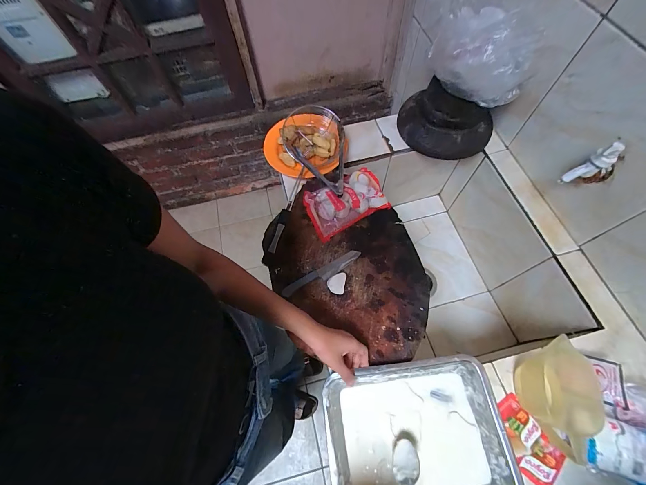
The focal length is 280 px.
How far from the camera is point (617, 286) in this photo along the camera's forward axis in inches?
21.83

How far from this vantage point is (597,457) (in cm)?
43.2

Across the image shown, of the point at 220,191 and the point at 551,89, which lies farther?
the point at 220,191

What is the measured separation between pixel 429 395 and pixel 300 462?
34.15 inches

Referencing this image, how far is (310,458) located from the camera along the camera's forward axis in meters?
1.09

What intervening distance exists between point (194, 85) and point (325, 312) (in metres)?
1.04

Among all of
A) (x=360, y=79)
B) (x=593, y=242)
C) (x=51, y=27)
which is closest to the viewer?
(x=593, y=242)

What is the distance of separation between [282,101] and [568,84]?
38.21 inches

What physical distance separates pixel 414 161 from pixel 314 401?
100.0cm

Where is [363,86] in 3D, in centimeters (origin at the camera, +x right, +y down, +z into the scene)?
(17.7, -69.2, 124.4)

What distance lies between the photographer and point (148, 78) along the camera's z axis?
1016 mm

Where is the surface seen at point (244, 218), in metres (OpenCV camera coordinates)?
(-0.423, -0.129, 1.521)

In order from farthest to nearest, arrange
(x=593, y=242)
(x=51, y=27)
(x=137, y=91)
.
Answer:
(x=137, y=91) > (x=51, y=27) > (x=593, y=242)

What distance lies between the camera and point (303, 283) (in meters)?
0.57

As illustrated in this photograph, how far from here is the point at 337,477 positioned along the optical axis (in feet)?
1.39

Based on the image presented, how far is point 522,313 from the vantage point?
759 mm

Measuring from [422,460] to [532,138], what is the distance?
2.334 ft

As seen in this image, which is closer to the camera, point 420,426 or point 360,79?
point 420,426

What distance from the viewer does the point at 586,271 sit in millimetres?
592

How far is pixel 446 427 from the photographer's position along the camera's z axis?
47.9 cm

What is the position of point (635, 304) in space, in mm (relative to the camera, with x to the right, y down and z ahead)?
(588, 116, 528)

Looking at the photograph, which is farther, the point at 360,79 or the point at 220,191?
the point at 220,191

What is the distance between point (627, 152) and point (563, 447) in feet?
1.60
